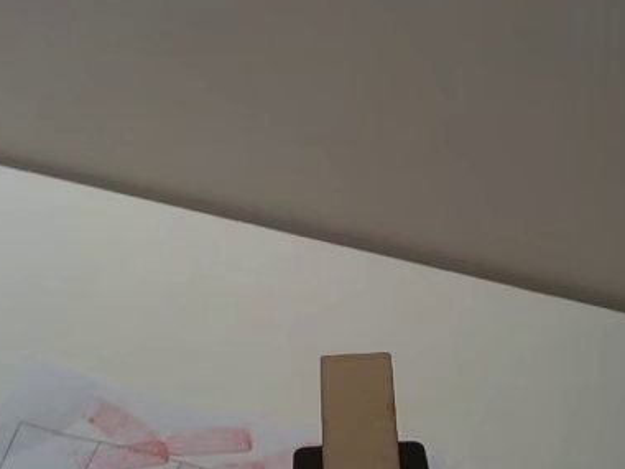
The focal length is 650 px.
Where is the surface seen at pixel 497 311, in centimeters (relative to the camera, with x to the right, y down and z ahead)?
(10.5, 4.4, 35.8)

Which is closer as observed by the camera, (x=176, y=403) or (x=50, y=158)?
(x=176, y=403)

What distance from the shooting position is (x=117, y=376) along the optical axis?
32.9cm

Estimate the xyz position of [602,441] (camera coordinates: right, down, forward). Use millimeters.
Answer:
(145, 104, 307)

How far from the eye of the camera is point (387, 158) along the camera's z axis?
361 mm

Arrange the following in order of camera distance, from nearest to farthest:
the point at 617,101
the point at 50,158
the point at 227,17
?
the point at 617,101
the point at 227,17
the point at 50,158

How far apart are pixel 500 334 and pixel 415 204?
0.088 m

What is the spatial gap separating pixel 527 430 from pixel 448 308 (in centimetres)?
8.0

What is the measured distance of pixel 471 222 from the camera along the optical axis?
14.47 inches

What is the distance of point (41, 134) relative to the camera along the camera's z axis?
0.432m

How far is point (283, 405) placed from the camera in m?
0.318

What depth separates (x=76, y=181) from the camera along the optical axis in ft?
1.463

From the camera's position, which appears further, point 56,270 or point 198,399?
point 56,270

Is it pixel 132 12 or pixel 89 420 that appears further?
pixel 132 12

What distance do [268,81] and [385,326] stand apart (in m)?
0.146

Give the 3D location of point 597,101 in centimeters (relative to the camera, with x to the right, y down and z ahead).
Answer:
(13.5, -6.3, 30.5)

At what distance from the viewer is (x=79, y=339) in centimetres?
34.4

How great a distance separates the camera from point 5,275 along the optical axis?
373 millimetres

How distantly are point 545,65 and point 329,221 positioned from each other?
15.4 centimetres

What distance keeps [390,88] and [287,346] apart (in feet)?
0.473

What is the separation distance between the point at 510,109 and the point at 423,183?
0.064 metres

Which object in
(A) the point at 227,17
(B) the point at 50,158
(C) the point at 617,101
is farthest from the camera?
(B) the point at 50,158

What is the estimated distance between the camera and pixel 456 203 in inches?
14.30
